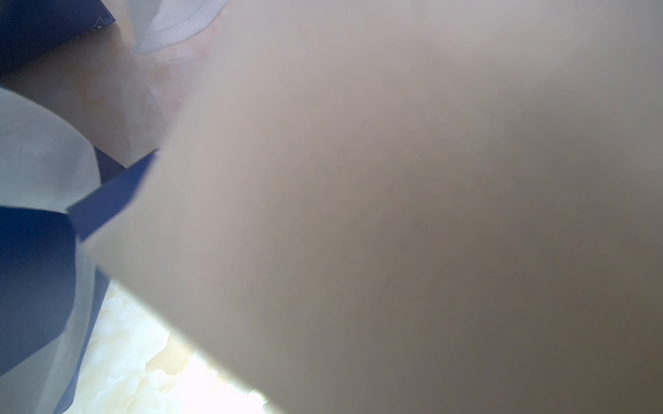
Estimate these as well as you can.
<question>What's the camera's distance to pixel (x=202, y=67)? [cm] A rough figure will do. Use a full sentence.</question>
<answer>From where the picture was taken, pixel (x=202, y=67) is about 25 centimeters away.</answer>
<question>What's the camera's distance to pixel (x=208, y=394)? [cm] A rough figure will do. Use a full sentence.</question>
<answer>From where the picture was taken, pixel (x=208, y=394) is about 21 centimeters away.</answer>
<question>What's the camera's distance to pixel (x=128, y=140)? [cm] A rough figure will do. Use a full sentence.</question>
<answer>From where the picture was taken, pixel (x=128, y=140) is about 22 centimeters away.</answer>
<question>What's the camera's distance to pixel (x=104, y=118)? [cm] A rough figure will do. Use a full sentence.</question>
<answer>From where the picture was taken, pixel (x=104, y=118) is about 21 centimeters away.</answer>
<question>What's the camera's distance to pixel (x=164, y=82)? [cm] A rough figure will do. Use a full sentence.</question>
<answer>From where the picture was taken, pixel (x=164, y=82) is about 24 centimeters away.</answer>
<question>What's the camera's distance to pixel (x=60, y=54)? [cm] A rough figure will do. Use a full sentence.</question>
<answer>From where the picture was taken, pixel (x=60, y=54) is about 21 centimeters away.</answer>
